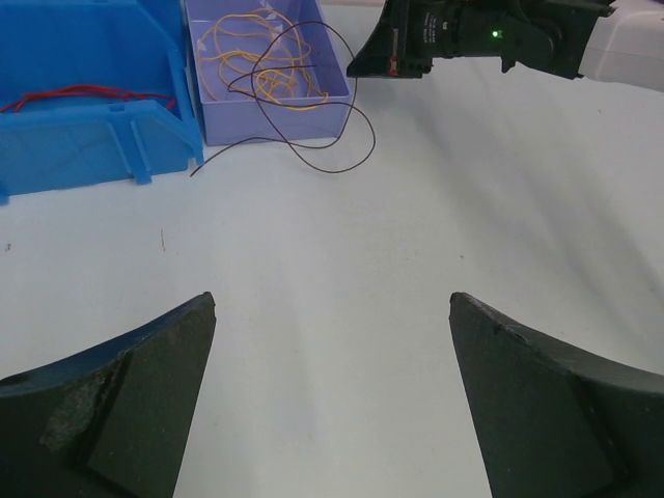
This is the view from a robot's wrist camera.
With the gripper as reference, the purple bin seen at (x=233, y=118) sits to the left.
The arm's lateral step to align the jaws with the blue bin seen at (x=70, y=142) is 23.5cm left.
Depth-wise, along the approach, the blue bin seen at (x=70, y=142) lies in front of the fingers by 22.4cm.
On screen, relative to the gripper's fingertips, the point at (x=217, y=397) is lower.
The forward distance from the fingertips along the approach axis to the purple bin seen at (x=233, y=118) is 31.5cm.
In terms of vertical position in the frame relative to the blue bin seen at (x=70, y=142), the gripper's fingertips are further down.
